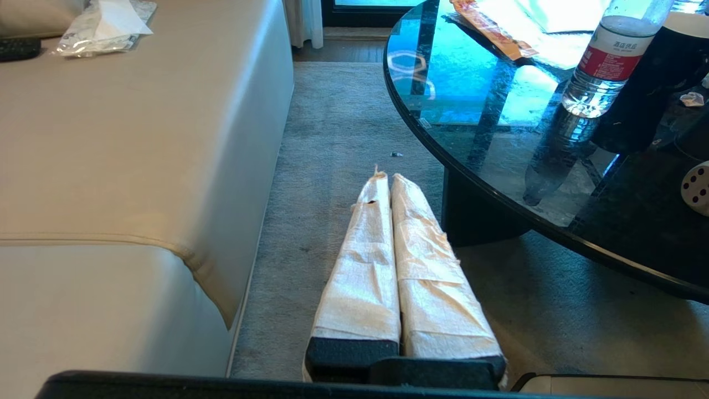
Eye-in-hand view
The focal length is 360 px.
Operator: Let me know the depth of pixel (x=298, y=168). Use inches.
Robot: 42.8 inches.
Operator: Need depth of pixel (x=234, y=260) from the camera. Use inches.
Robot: 21.0 inches.
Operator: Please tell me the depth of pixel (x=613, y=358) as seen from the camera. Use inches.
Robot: 28.1 inches.
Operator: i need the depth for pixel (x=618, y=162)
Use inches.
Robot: 18.0 inches.
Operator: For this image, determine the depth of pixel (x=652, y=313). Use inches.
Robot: 30.5 inches.
